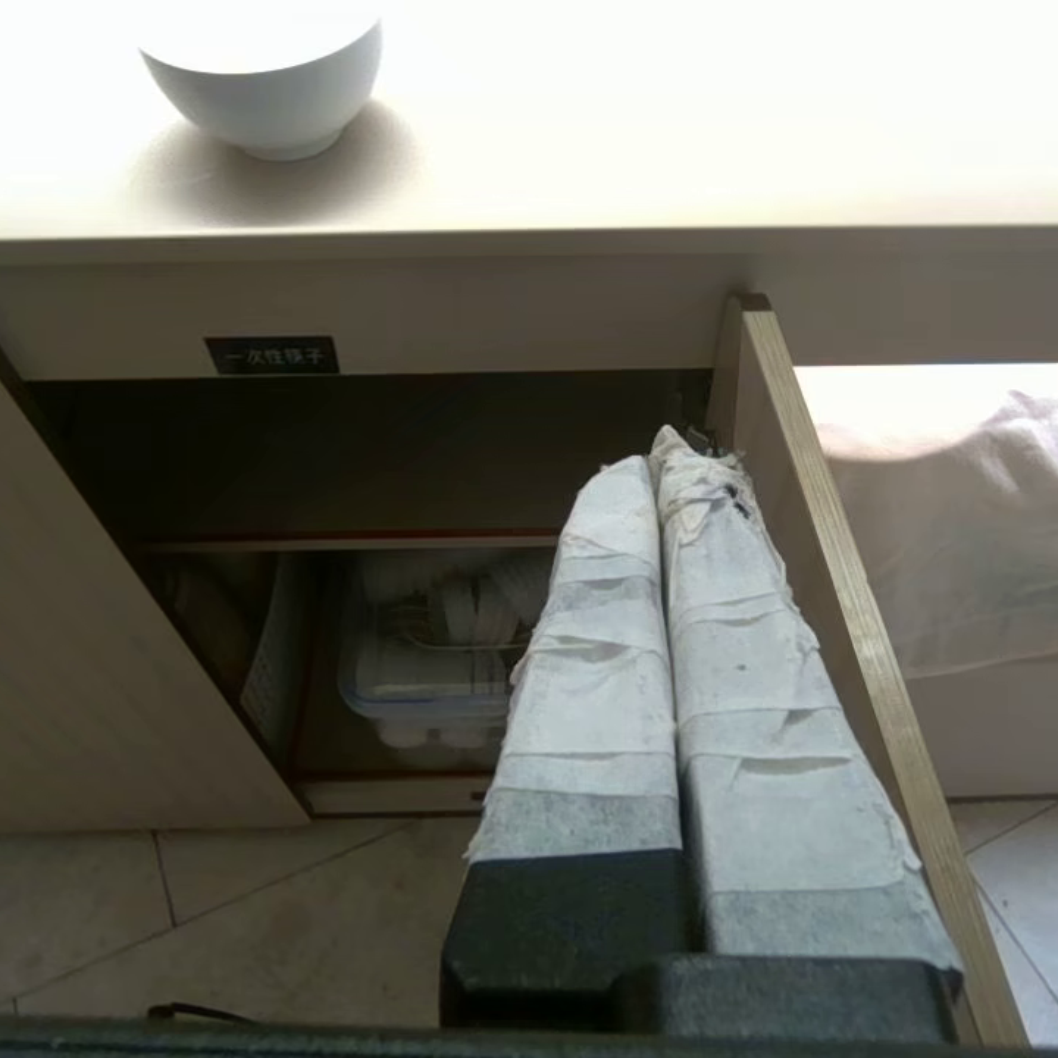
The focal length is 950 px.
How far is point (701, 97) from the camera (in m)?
0.50
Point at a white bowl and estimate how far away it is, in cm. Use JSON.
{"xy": [225, 46], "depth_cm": 47.4}
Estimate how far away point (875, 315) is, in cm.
48.7
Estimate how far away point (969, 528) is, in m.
0.79
